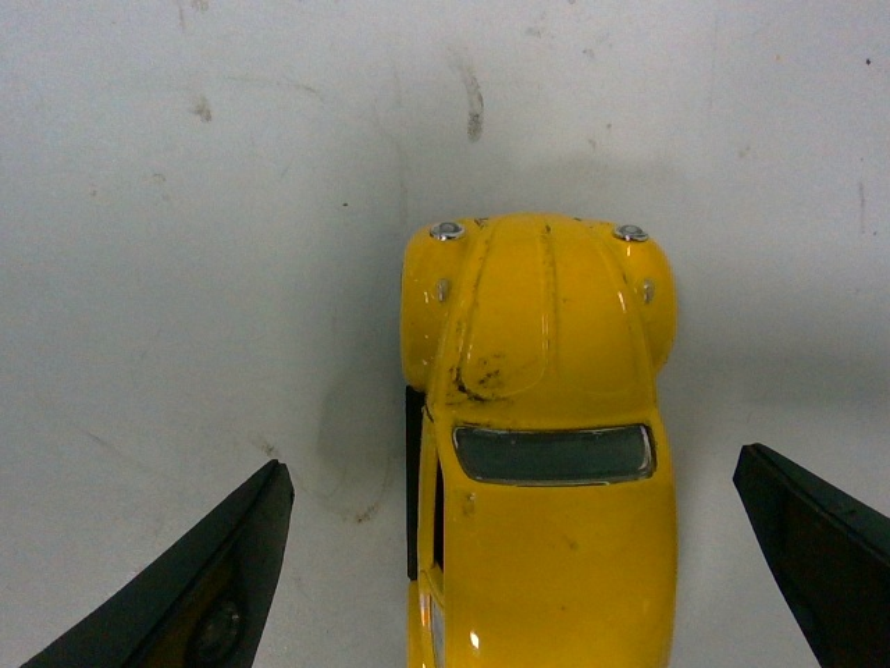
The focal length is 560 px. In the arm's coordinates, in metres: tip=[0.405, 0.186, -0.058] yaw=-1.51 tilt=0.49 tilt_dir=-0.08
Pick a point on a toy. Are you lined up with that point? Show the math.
Toy: at (544, 419)
Where the gripper would land: (488, 464)
Gap right in the picture ≈ 0.006 m
Gap up in the picture ≈ 0.011 m
Picture right, in the arm's axes = (cos(yaw), sin(yaw)) = (cos(-1.51), sin(-1.51)) = (0.061, -0.998)
Picture up, in the arm's axes = (-sin(yaw), cos(yaw)) = (0.998, 0.061)
Move = gap right × picture right + gap up × picture up = 0.006 × (0.061, -0.998) + 0.011 × (0.998, 0.061) = (0.011, -0.005) m
Goal = tip + move = (0.405, 0.186) + (0.011, -0.005) = (0.416, 0.181) m
Distance to move = √(0.011² + (-0.005)²) = 0.012 m
Lined up (within 0.02 m)? 0.012 < 0.02, so yes
